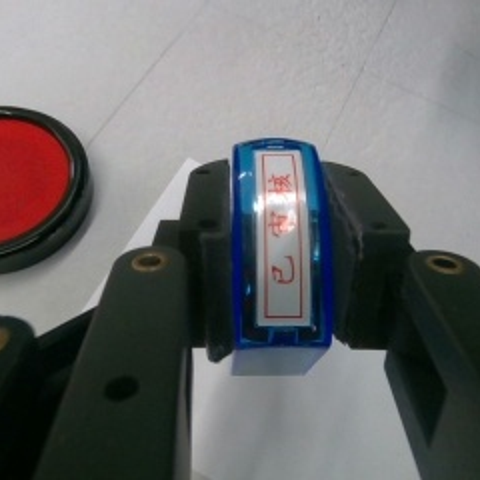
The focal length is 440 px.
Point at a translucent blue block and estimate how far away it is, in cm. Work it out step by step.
Location: (281, 205)
Opposite edges: (233, 256), (331, 256)
Apparent span = 331 - 233 = 98 px
Actual span: about 2.0 cm
Distance = focal length * actual span / apparent span = 440 * 2.0 / 98 = 9.0 cm
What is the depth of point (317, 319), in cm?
8.9
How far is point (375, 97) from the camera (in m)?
0.220
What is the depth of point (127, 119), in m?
0.195
